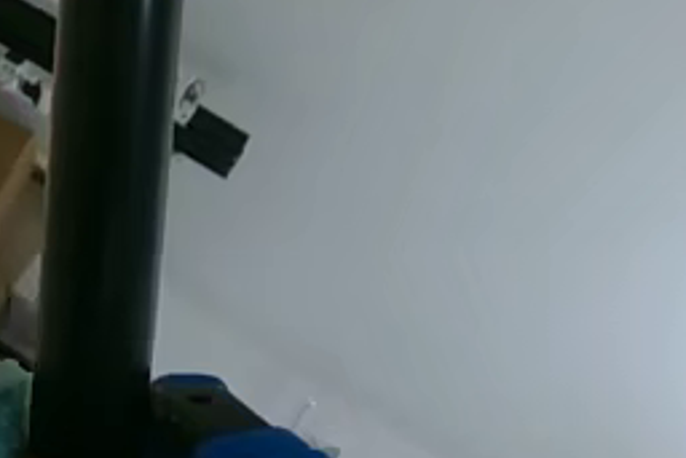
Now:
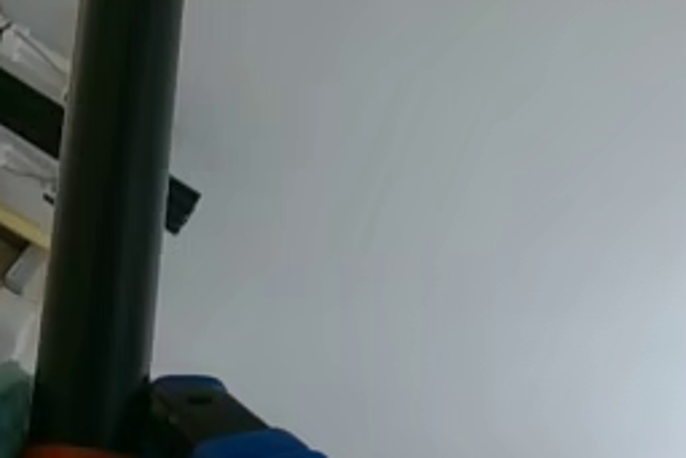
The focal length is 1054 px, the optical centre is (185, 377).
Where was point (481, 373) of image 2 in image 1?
[540, 312]
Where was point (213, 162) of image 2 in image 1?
[259, 99]
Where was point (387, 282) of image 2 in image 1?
[442, 220]
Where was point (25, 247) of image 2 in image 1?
hidden
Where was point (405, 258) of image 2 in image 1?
[461, 194]
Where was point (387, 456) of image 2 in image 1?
[443, 399]
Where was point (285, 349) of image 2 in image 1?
[338, 291]
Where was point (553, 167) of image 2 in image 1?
[617, 94]
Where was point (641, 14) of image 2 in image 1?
out of view
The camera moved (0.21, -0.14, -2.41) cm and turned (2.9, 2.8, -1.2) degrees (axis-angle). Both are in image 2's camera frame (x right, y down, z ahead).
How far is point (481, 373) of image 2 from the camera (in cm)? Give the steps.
Same point in image 1: (540, 312)
Lens distortion: small
Corrected for the turn = (540, 312) rotated by (-2.9, -2.8, 1.2) degrees = (484, 373)
Disparity in x = 484 - 481 = 3 px, too small to triangulate
Depth by eye: about 187.1 cm
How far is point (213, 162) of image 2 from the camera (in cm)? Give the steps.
Same point in image 1: (259, 99)
Lens distortion: small
Corrected for the turn = (259, 99) rotated by (-2.9, -2.8, 1.2) degrees = (212, 157)
Disparity in y = 157 - 162 = -5 px, too small to triangulate
Depth by eye: about 176.9 cm
